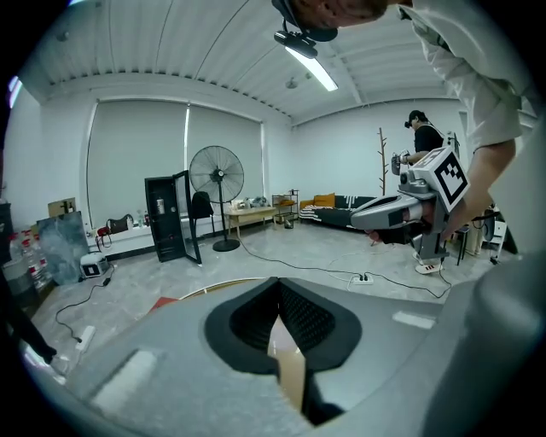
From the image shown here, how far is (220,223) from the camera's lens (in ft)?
7.572

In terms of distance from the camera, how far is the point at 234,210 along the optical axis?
8.446ft

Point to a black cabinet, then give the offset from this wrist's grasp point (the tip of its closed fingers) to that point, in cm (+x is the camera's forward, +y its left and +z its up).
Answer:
(167,218), offset (125.0, 137.0, 3.0)

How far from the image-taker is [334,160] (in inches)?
107.60

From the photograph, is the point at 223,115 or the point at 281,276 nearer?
the point at 281,276

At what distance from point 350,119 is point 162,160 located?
3.822 metres

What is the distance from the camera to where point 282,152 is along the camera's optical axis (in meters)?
3.140

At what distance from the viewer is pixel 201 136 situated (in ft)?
6.569

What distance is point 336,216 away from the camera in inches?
92.73

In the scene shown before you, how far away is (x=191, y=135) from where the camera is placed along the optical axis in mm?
1864

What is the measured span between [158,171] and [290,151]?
307.6 centimetres

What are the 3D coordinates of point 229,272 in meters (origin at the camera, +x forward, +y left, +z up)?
(1.227, 0.473, -0.584)

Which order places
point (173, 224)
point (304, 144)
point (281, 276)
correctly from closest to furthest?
point (281, 276), point (173, 224), point (304, 144)

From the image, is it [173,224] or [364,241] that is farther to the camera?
[364,241]

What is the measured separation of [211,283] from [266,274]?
533 mm

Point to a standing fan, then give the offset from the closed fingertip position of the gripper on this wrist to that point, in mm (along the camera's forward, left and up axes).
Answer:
(217, 174), offset (1456, 767, 603)

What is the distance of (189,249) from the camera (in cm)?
138.1

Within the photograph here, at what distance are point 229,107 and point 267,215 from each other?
2.397 meters

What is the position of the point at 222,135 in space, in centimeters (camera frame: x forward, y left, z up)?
(226.0, 107.0, 164.8)
